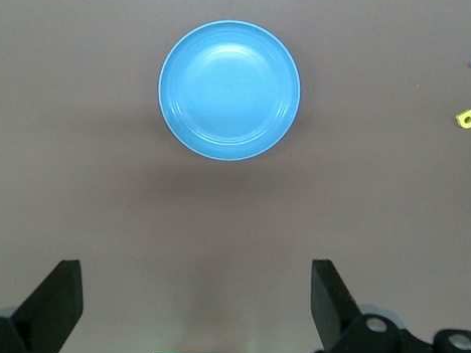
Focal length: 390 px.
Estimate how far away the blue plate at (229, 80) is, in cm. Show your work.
True size: about 19.6 cm
Opposite edges: (159, 90), (299, 90)
Size in pixels = 299 - 159 = 140 px
Depth = focal length * true size / size in pixels = 390 * 19.6 / 140 = 54.6 cm
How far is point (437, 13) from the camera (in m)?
0.545
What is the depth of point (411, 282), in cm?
63.8
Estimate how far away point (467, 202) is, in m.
0.609
